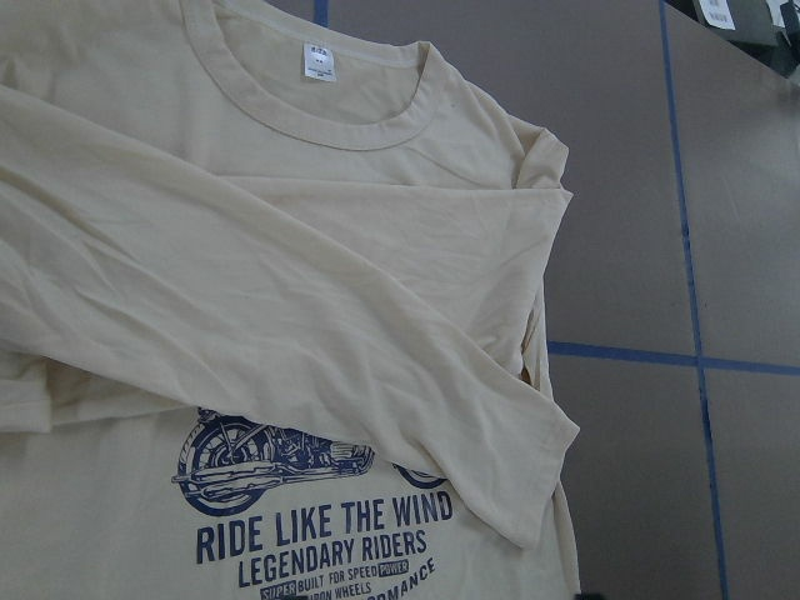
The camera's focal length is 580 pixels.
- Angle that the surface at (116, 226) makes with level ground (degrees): 2 deg
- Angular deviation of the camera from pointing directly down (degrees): 35 deg
